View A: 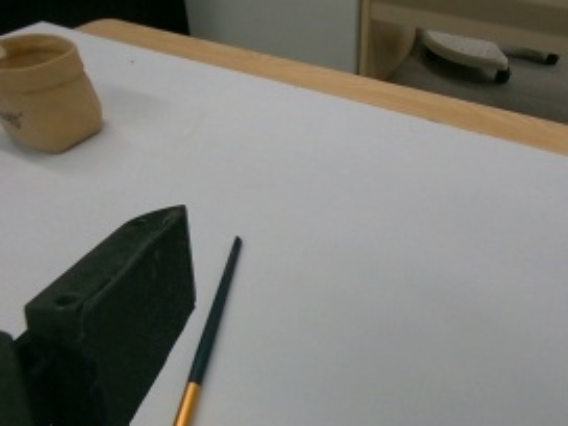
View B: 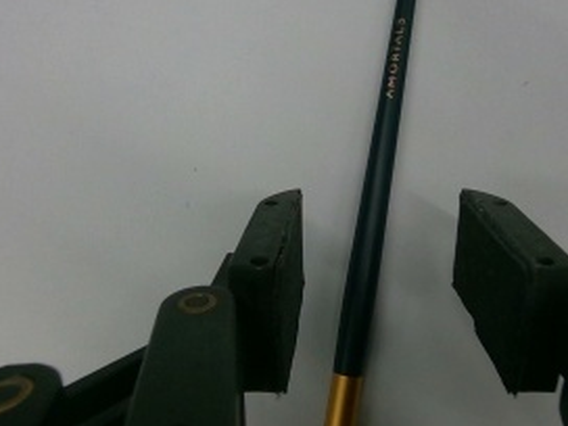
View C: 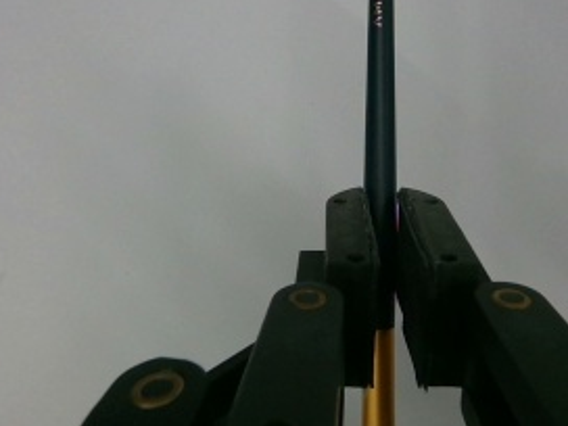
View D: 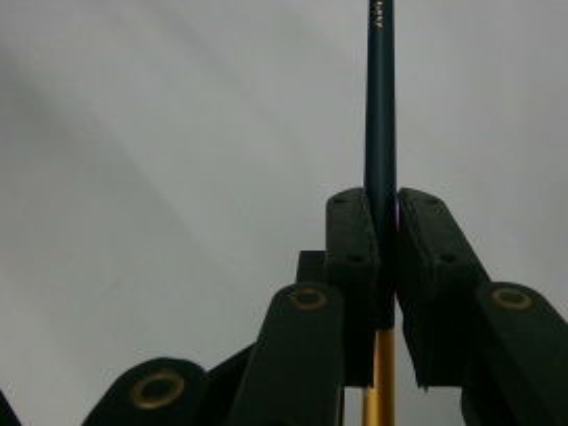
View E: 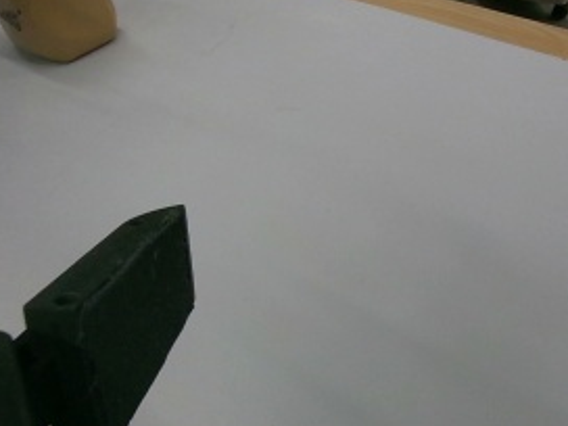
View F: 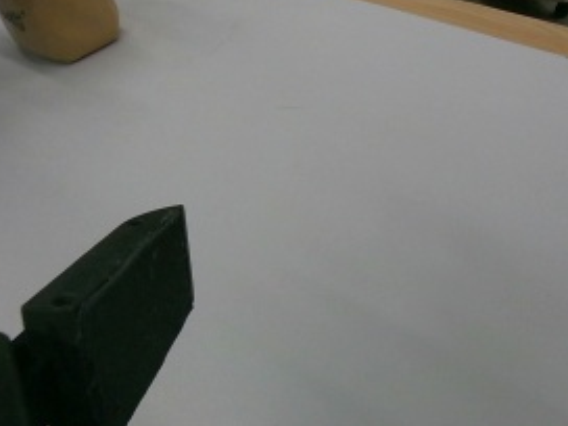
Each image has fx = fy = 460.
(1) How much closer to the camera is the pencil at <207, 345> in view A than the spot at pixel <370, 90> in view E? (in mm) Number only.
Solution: 50
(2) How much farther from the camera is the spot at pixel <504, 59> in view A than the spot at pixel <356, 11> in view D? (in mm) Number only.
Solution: 1449
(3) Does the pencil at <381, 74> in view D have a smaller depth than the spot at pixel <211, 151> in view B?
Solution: Yes.
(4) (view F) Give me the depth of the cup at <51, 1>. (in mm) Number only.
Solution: 321
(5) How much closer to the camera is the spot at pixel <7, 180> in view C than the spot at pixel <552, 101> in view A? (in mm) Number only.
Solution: 1380
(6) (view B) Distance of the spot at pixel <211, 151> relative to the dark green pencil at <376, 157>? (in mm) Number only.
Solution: 45
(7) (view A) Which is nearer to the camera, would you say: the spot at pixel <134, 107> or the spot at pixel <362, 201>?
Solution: spot at pixel <362, 201>
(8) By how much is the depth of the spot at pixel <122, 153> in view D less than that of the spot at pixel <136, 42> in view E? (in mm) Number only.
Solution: 148
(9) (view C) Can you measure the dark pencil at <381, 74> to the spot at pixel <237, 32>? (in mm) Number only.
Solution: 106
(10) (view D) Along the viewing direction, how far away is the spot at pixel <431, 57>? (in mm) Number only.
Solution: 185
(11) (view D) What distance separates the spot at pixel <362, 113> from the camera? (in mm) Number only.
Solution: 190
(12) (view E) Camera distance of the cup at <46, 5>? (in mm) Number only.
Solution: 321
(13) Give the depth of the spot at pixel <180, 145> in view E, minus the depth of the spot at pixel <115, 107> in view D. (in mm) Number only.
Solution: 57
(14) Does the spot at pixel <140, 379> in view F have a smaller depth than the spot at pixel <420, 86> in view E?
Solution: Yes.
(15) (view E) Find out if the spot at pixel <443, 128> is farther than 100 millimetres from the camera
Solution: Yes.
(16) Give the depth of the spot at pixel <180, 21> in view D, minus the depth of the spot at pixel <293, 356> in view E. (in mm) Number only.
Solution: 33
